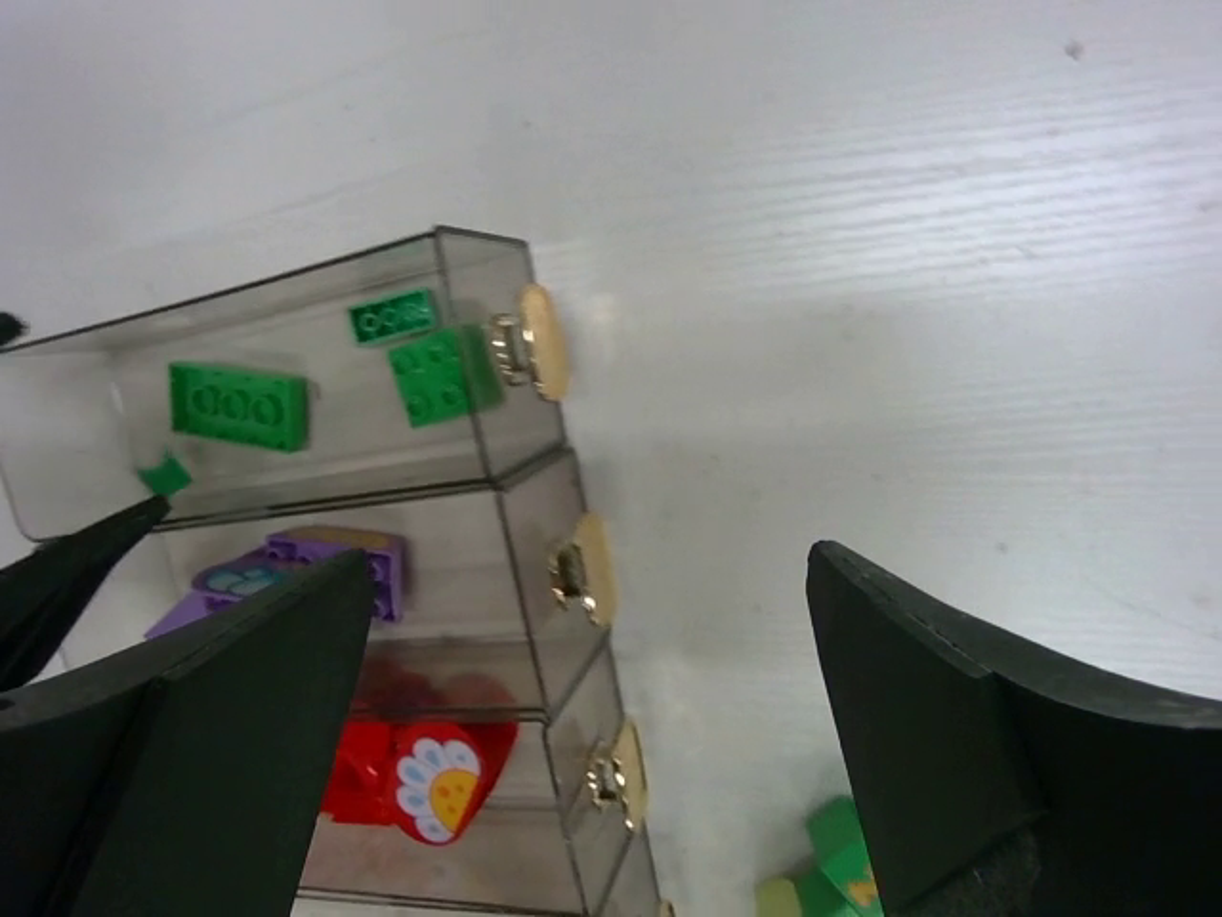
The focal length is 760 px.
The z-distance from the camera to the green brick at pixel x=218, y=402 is 32 cm.
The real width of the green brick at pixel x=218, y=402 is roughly 3 cm.
